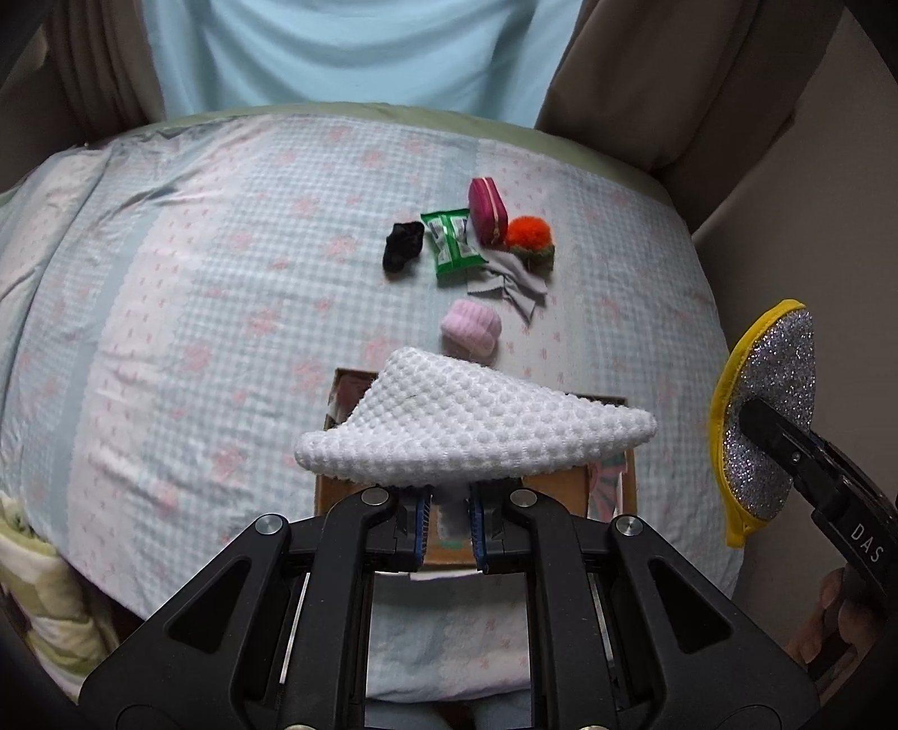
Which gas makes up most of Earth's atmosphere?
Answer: nitrogen
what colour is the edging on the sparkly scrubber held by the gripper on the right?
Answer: The edging is yellow.
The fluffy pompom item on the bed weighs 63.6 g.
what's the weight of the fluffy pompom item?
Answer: It weighs 63.6 g.
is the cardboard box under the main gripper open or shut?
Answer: open
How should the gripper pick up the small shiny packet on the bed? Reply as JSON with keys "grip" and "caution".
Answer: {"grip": "light pinch on a crimped end seal", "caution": "don't squeeze the middle, it could crush the contents or burst the packet"}
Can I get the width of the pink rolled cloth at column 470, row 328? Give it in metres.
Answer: 0.073
